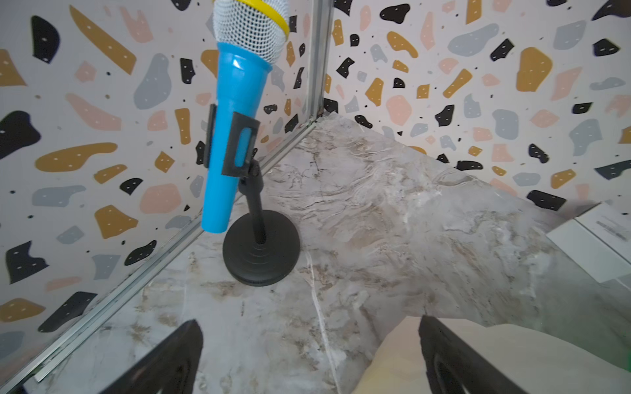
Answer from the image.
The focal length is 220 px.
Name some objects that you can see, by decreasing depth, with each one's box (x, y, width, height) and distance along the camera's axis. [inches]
- black microphone stand: [204, 104, 96, 182]; 12.6 in
- blue toy microphone: [201, 0, 99, 286]; 12.6 in

